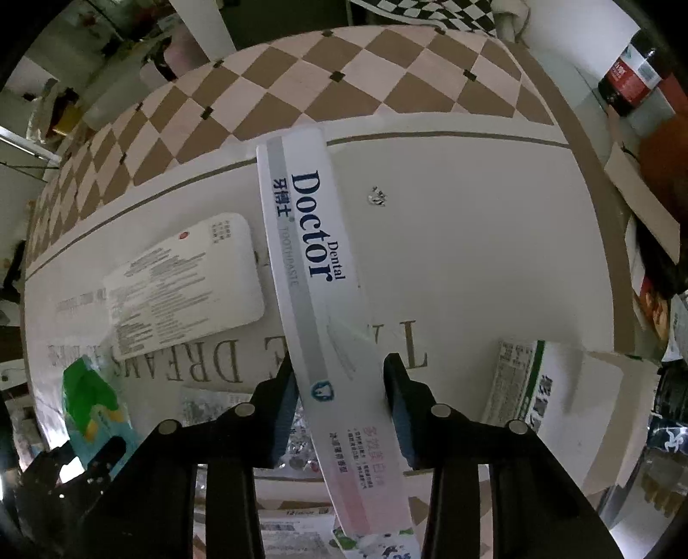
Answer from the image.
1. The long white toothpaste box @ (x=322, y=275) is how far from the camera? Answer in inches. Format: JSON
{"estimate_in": 4.1}
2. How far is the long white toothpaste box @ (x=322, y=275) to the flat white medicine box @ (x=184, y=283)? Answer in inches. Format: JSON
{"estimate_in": 4.0}
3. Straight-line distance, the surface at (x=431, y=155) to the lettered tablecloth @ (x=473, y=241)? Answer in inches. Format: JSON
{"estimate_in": 2.2}
